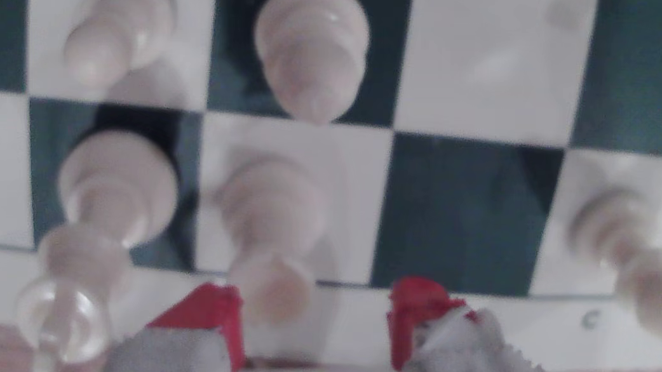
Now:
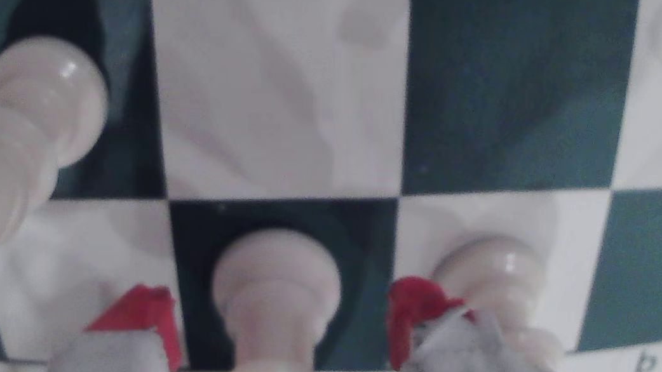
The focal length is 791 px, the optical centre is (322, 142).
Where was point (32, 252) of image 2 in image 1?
[259, 168]
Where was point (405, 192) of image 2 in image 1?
[571, 145]
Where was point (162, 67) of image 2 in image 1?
[414, 22]
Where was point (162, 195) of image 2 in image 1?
[390, 128]
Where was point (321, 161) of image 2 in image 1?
[517, 114]
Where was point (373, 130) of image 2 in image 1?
[556, 94]
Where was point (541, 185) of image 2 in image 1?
[660, 154]
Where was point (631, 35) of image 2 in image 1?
out of view
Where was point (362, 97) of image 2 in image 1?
[554, 67]
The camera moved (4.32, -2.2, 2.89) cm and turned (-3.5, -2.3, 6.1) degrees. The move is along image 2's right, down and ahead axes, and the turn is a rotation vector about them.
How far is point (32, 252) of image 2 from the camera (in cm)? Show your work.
Same point in image 1: (259, 168)
Lens distortion: too large to triangulate
Estimated depth ≈ 12.4 cm
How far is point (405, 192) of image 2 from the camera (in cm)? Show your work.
Same point in image 1: (571, 145)
Lens distortion: too large to triangulate
Estimated depth ≈ 12.3 cm
